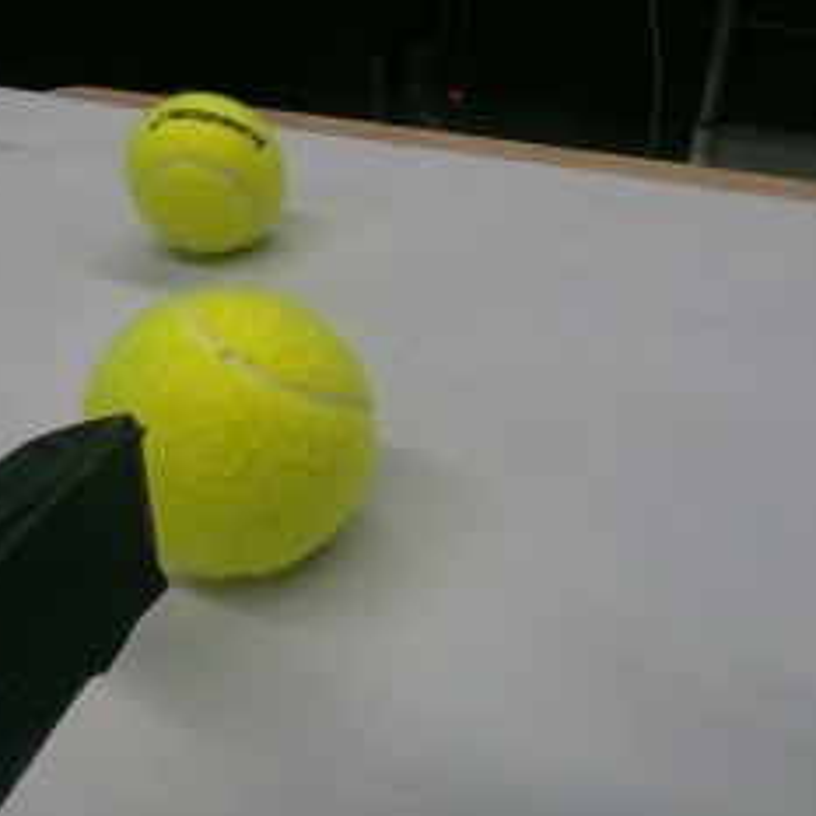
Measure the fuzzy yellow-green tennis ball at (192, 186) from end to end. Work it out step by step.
Real span ≈ 6.2 cm
Endpoints: (153, 226), (259, 120)
Span in pixels = √((259 - 153)² + (226 - 120)²) = 150 px
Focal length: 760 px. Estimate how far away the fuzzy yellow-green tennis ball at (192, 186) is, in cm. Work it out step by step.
Distance from the camera = focal length × real span / span in pixels = 760 × 6.2 / 150 = 31.4 cm
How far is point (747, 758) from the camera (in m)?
0.151
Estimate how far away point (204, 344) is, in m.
0.154
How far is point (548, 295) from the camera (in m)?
0.307
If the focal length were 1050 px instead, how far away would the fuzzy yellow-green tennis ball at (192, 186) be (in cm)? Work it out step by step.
Distance from the camera = focal length × real span / span in pixels = 1050 × 6.2 / 150 = 43.4 cm
